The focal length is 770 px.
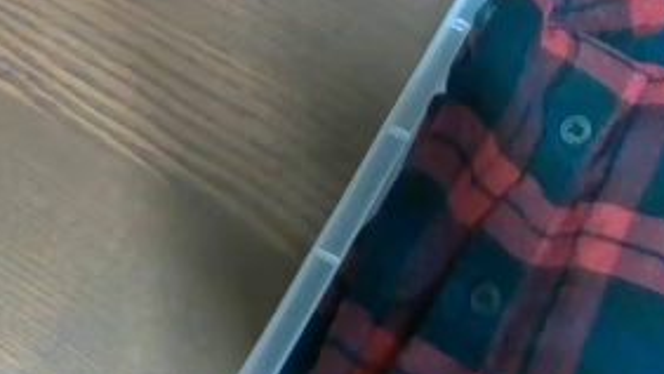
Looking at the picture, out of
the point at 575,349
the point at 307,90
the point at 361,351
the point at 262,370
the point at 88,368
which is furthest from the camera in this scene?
the point at 307,90

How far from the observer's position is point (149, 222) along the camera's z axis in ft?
1.19

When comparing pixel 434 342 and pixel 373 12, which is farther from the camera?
pixel 373 12

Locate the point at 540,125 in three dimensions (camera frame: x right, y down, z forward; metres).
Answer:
(0.072, -0.022, 0.287)

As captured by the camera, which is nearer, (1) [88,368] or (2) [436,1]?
(1) [88,368]

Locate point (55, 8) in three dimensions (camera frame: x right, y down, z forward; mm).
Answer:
(-148, -96, 392)

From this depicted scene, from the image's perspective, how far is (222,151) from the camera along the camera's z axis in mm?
386

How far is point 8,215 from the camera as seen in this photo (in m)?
0.35

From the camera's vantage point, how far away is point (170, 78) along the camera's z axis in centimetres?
39.3

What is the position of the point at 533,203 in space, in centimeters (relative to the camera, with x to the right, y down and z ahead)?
(6.9, 0.6, 28.3)

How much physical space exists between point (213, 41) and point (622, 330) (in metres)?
0.25

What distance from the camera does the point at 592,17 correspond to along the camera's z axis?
0.968 ft

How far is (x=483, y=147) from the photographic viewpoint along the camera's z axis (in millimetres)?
262

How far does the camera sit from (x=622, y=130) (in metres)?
0.30

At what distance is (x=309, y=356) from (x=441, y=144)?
80 mm

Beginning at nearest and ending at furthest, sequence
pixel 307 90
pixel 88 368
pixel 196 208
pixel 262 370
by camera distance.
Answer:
pixel 262 370 < pixel 88 368 < pixel 196 208 < pixel 307 90

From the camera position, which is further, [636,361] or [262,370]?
[636,361]

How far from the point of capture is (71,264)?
34.7 centimetres

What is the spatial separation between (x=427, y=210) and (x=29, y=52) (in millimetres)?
239

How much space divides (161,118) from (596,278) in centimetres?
21.8

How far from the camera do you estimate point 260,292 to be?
0.36 m

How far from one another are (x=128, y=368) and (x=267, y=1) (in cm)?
21.2

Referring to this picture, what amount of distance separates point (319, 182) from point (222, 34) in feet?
0.32
